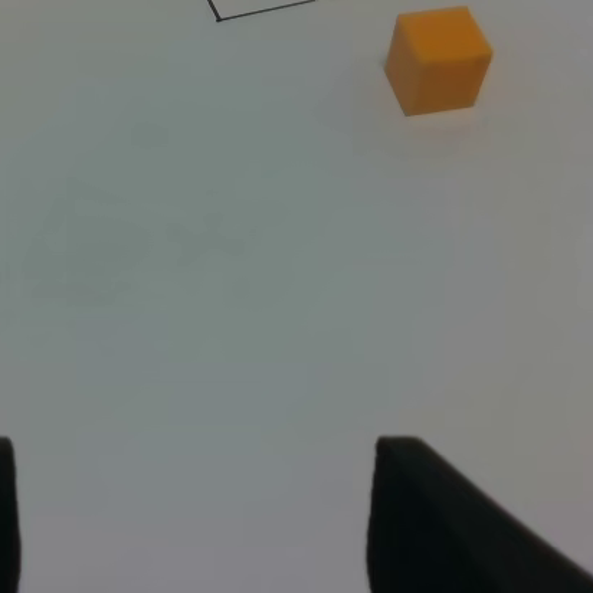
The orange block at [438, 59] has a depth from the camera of 17 in.
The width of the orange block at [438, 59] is 2 in.
